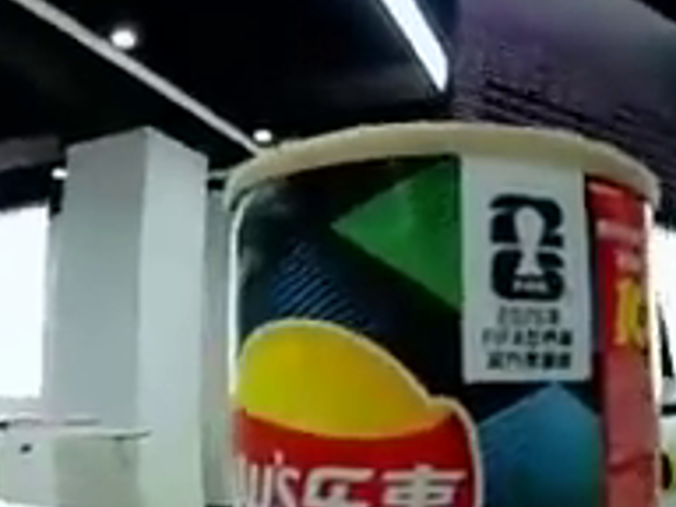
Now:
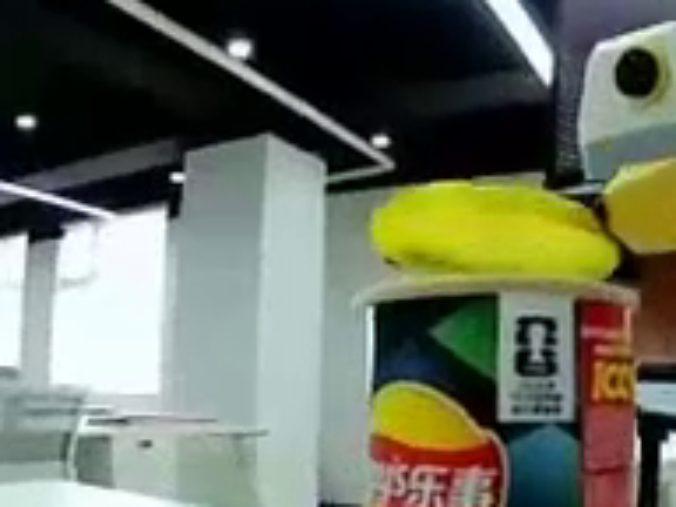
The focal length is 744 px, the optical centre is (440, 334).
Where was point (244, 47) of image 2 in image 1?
[129, 37]
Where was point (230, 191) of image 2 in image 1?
[111, 188]
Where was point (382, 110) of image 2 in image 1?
[265, 104]
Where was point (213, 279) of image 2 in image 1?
[93, 278]
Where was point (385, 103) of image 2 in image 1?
[268, 96]
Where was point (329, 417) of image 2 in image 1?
[211, 416]
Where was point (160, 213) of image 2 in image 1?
[41, 210]
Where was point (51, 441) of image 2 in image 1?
out of view
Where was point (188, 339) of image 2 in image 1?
[69, 339]
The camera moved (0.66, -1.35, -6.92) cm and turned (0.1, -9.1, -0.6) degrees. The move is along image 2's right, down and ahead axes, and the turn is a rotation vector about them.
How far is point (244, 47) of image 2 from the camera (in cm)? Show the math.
In image 1: (129, 37)
Lens distortion: too large to triangulate
Depth ≈ 361.0 cm
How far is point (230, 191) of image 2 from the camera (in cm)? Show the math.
In image 1: (111, 188)
Lens distortion: too large to triangulate
Depth ≈ 446.3 cm
